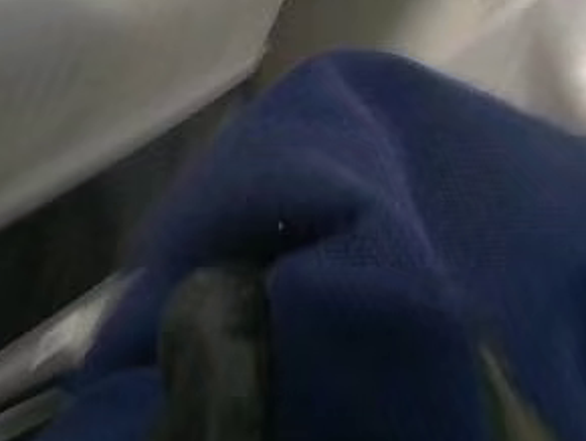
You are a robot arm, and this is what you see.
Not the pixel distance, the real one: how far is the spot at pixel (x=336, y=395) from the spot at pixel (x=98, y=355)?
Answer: about 4.7 centimetres
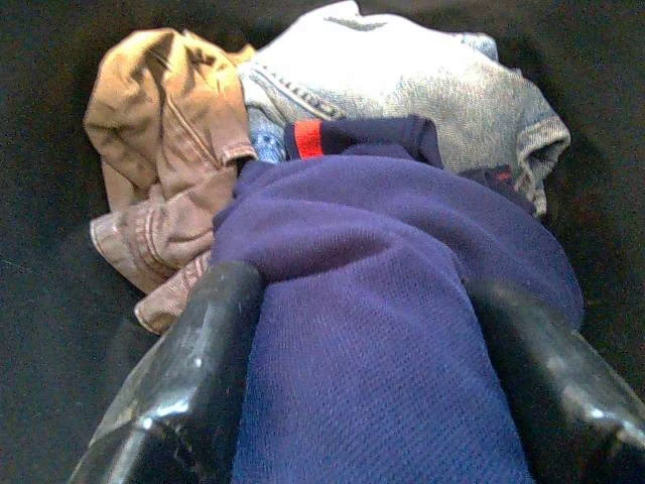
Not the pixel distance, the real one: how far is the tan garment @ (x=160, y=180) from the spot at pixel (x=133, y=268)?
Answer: about 4.7 centimetres
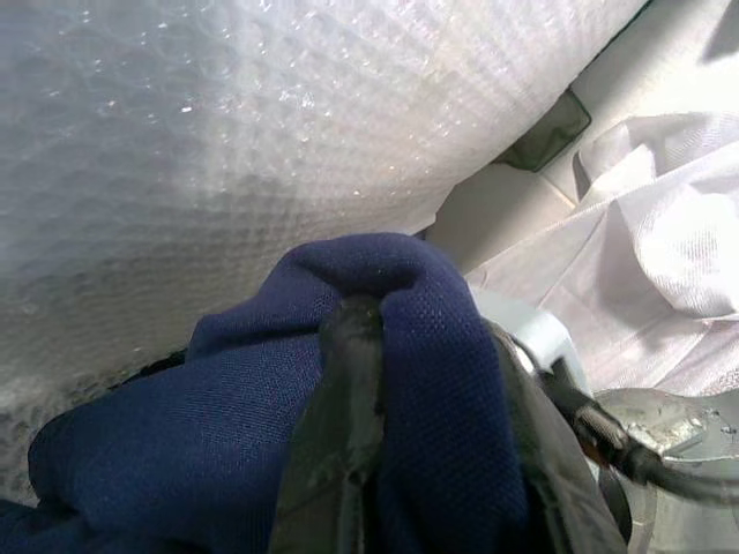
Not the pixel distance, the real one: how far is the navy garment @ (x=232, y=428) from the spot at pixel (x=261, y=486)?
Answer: about 1.3 centimetres
